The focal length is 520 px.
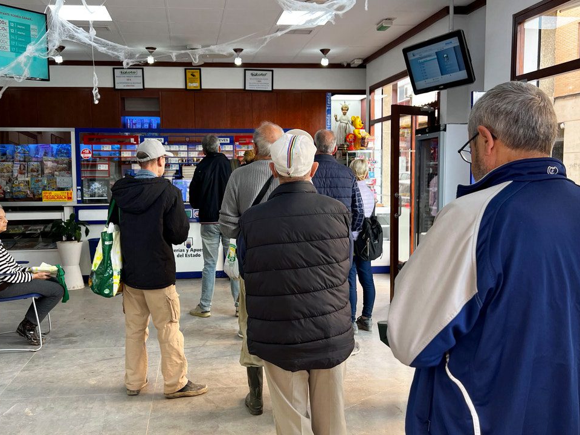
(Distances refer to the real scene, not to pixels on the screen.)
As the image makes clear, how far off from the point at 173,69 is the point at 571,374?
803cm

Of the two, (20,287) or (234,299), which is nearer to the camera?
(20,287)

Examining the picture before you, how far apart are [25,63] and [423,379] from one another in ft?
13.4

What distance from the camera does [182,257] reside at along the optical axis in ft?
22.0

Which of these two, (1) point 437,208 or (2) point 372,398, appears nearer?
(2) point 372,398

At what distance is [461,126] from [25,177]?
5596 mm

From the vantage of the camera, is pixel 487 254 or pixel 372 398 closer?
pixel 487 254

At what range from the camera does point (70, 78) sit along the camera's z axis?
8.05 metres

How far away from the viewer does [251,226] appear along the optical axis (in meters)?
2.02

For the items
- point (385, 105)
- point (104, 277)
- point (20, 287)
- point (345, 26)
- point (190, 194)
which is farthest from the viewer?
point (385, 105)

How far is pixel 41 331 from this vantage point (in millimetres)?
4602

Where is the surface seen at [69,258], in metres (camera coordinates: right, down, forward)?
(-2.66, 0.49, 6.20)

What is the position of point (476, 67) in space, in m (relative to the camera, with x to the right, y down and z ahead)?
(2.02, -1.62, 5.78)

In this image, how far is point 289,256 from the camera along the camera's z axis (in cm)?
195

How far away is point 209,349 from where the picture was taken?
4.16m

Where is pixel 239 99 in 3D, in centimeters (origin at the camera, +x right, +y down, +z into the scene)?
(-83, -193, 851)

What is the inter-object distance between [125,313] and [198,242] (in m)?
3.56

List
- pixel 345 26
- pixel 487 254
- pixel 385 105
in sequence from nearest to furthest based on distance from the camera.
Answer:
pixel 487 254
pixel 345 26
pixel 385 105

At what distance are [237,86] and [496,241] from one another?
7.79 metres

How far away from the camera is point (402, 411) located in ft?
10.3

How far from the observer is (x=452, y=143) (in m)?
5.60

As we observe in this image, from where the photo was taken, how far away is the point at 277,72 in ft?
28.4

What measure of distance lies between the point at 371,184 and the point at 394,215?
2396 millimetres
